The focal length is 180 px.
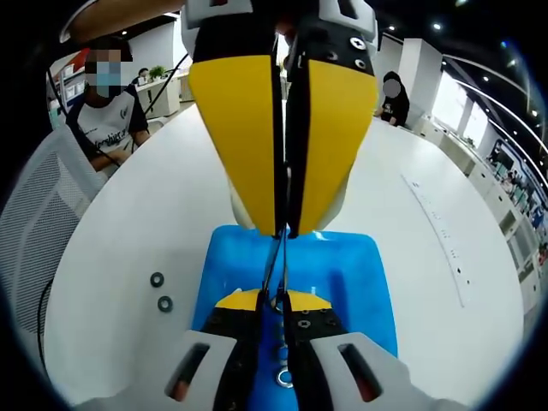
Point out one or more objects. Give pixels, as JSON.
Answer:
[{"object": "thin tweezers", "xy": [284, 268]}]

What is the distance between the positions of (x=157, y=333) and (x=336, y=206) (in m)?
0.16

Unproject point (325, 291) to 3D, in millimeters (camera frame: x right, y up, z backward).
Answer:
(44, -72, -144)

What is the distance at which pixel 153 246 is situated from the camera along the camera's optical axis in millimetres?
156

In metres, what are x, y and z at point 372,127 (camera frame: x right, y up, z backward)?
(0.340, 0.288, -0.525)

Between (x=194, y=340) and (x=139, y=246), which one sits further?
(x=139, y=246)

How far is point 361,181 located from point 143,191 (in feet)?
1.10

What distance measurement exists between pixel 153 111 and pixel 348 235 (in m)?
3.60

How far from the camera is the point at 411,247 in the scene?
0.614 feet

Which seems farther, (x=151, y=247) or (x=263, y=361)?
(x=151, y=247)

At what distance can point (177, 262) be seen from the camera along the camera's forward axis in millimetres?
149

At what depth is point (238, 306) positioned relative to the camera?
0.08 metres

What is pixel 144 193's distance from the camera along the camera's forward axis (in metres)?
0.20

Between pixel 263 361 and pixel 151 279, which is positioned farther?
pixel 151 279

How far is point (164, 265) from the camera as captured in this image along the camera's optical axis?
5.68 inches

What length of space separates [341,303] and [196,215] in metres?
0.17

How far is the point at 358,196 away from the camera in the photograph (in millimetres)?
243

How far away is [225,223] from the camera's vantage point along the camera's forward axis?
7.39 inches
